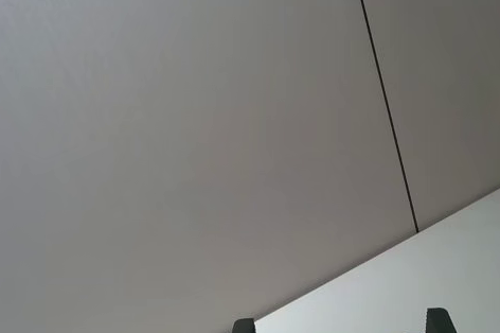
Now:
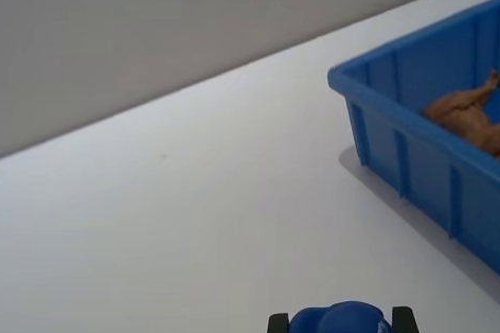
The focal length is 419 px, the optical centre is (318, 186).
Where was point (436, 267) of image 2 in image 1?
out of view
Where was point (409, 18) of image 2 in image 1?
[346, 297]
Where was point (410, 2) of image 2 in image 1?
[349, 272]
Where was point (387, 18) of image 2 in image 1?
[326, 296]
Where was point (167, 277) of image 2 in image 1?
out of view
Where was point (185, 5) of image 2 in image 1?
[132, 319]
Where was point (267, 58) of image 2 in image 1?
out of view
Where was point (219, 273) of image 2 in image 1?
out of view
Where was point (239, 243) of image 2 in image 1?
out of view
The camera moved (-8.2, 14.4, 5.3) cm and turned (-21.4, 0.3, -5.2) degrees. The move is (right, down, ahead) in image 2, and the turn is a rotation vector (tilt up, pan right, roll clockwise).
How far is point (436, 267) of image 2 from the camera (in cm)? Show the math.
Match in image 1: out of view, so can't triangulate
Depth ≈ 22.1 cm
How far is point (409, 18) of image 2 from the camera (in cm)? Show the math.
Match in image 1: (346, 297)
Lens distortion: small
With the camera's turn undone = (346, 297) rotated by (21.4, -0.3, 5.2) degrees = (340, 140)
Parallax in y = 140 - 18 = 122 px
Pixels from centre = 140 - 186 = -46 px
Depth = (focal length * move down - pixels from centre * move ahead) / parallax = (419 * 14.4 - (-46) * 5.3) / 122 = (6033.6 - (-243.8)) / 122 = 6277.4 / 122 = 51.5 cm
